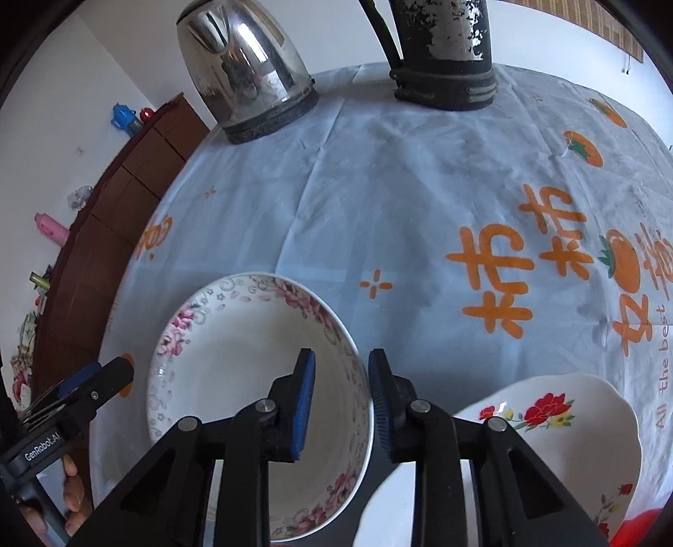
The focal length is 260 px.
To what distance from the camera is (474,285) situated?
0.475 ft

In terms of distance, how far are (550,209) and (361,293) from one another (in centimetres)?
16.6

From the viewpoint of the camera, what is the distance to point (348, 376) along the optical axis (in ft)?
0.425

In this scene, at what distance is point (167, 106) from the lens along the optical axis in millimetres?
1293

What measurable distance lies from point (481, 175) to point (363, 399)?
0.190 m

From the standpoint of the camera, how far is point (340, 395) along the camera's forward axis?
0.454 ft

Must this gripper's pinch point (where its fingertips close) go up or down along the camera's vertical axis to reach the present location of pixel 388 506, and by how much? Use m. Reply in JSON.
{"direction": "down", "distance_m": 0.066}

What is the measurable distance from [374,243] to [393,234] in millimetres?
15

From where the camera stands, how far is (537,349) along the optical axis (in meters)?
0.117

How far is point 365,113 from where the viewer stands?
0.835 feet

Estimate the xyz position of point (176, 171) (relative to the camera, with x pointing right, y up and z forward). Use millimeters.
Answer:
(-1288, 937, 1596)

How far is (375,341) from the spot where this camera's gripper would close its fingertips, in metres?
0.031

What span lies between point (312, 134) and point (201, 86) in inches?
7.71

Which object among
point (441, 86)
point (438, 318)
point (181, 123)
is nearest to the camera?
point (438, 318)

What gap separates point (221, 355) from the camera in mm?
179

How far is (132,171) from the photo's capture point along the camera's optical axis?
48.09 inches

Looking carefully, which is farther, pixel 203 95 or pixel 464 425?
pixel 203 95

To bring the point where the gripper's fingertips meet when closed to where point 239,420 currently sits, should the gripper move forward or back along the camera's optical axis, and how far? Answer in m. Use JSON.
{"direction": "back", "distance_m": 0.062}

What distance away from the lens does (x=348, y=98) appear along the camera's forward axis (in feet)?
0.936

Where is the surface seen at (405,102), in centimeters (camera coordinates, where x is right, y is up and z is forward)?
(8.0, 22.7, 24.6)

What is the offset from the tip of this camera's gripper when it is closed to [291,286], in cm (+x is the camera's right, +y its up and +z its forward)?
(-2.9, 3.8, 2.0)

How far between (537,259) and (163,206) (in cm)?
45.8

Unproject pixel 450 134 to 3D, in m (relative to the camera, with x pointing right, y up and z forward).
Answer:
(0.109, 0.152, 0.203)

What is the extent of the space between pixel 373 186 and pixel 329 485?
21.4cm

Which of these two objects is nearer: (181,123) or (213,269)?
(213,269)

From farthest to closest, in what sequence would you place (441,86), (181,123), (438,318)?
1. (181,123)
2. (441,86)
3. (438,318)

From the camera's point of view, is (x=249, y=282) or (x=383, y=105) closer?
(x=249, y=282)
